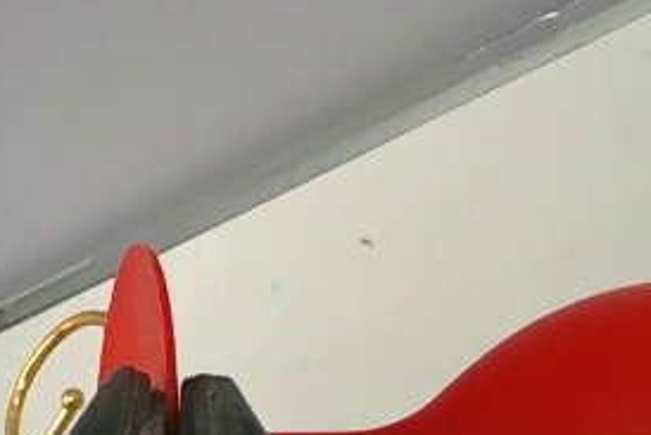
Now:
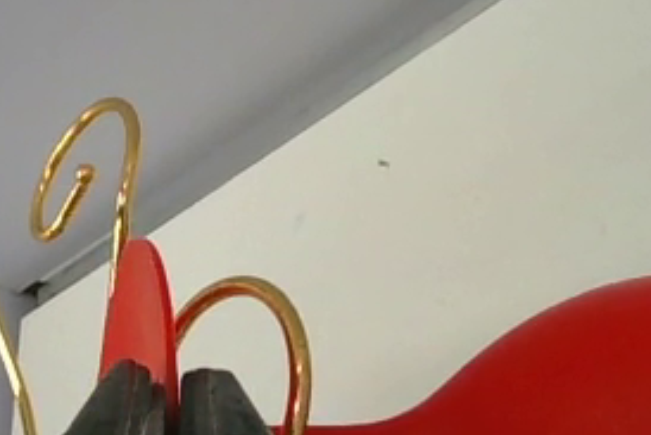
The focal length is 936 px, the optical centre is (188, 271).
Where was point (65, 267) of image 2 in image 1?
[20, 297]
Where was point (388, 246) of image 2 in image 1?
[367, 331]
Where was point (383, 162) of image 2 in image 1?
[366, 241]
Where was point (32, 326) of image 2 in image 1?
out of view
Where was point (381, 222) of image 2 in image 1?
[361, 304]
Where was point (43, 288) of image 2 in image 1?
out of view
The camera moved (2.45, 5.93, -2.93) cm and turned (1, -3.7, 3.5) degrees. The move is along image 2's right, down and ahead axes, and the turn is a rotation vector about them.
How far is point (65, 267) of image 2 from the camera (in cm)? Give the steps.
Match in image 1: (20, 297)
Lens distortion: small
With the camera's turn undone = (20, 297) rotated by (-1, 3.7, -3.5) degrees = (84, 321)
Disparity in y = 321 - 267 = 54 px
Pixels from centre = 321 - 271 = 50 px
Depth = (focal length * move down - pixels from centre * move ahead) / disparity = (936 * 5.93 - 50 * (-2.93)) / 54 = (5550.48 - (-146.5)) / 54 = 5696.98 / 54 = 105.5 cm
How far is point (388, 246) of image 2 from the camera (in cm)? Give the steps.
Match in image 1: (367, 331)
Lens distortion: small
With the camera's turn undone = (367, 331) rotated by (-1, 3.7, -3.5) degrees = (435, 335)
Disparity in y = 335 - 246 = 89 px
Pixels from centre = 335 - 271 = 64 px
Depth = (focal length * move down - pixels from centre * move ahead) / disparity = (936 * 5.93 - 64 * (-2.93)) / 89 = (5550.48 - (-187.52)) / 89 = 5738 / 89 = 64.5 cm
